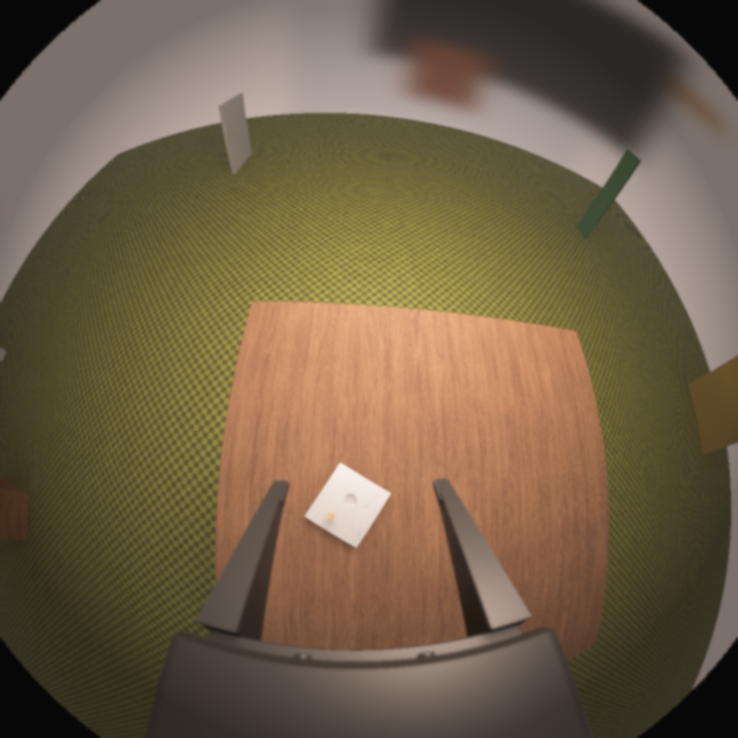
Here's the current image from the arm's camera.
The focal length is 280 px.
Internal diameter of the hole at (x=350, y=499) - 2.0 centimetres
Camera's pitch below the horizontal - 65 deg
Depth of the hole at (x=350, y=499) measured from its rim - 0.6 centimetres
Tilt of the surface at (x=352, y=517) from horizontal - 0 deg
